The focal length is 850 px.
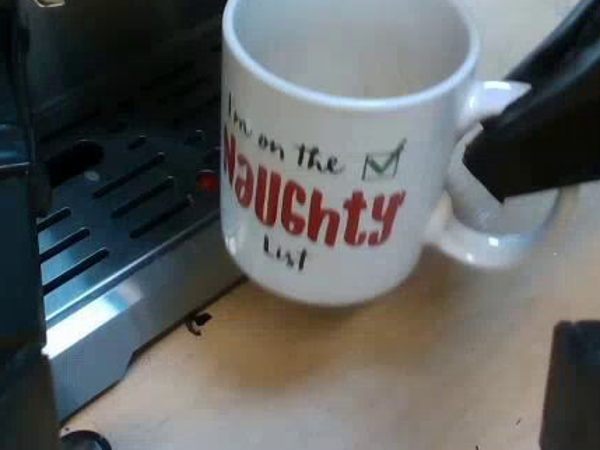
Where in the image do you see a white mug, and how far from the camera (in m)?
(341, 130), 0.246 m

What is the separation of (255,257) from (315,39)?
83 millimetres

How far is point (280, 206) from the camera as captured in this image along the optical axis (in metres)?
0.28

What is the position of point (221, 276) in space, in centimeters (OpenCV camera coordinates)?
(-3.8, 2.5, 40.6)

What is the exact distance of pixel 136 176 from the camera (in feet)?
1.35

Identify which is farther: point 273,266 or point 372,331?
point 372,331

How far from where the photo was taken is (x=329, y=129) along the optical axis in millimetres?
246

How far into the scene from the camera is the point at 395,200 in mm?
275

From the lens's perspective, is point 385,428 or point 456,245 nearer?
point 456,245

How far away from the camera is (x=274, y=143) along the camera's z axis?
260 millimetres

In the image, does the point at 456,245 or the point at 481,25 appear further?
the point at 481,25

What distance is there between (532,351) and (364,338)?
0.08 meters

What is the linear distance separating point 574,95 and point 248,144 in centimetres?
9.9

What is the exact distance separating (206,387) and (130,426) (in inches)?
1.54

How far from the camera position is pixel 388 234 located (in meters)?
0.29

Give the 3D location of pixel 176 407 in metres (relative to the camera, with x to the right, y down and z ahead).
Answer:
(-0.058, 0.086, 0.398)

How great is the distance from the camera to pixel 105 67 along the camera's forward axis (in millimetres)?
443

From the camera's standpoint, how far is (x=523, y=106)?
248 millimetres
